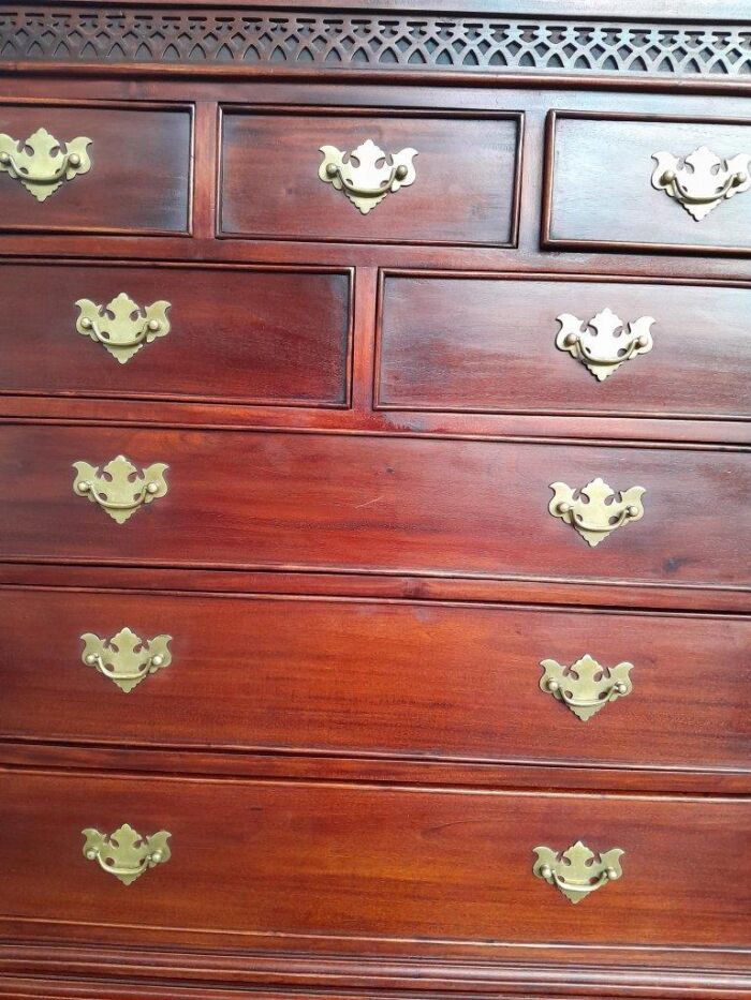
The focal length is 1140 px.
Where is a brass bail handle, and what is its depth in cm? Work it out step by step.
Position in the image: (577, 869)
Edge pixels: (532, 868), (621, 869)
Apparent size = √((621 − 532)² + (869 − 868)²) = 89 px
Real size ≈ 10.0 cm
Distance from the camera = focal length × real size ÷ apparent size = 1140 × 10.0 ÷ 89 = 128.1 cm
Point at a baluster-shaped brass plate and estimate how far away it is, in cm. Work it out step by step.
Position in the image: (367, 173)
Edge pixels: (319, 172), (415, 175)
Apparent size = √((415 − 319)² + (175 − 172)²) = 96 px
Real size ≈ 10.4 cm
Distance from the camera = focal length × real size ÷ apparent size = 1140 × 10.4 ÷ 96 = 123.5 cm
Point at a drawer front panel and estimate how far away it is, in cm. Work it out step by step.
Position in the image: (405, 214)
Edge pixels: (222, 174), (516, 182)
Apparent size = √((516 − 222)² + (182 − 174)²) = 294 px
Real size ≈ 31.8 cm
Distance from the camera = focal length × real size ÷ apparent size = 1140 × 31.8 ÷ 294 = 123.3 cm
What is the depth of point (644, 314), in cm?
124.4
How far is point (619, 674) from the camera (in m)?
1.26
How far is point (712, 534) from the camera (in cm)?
125.8
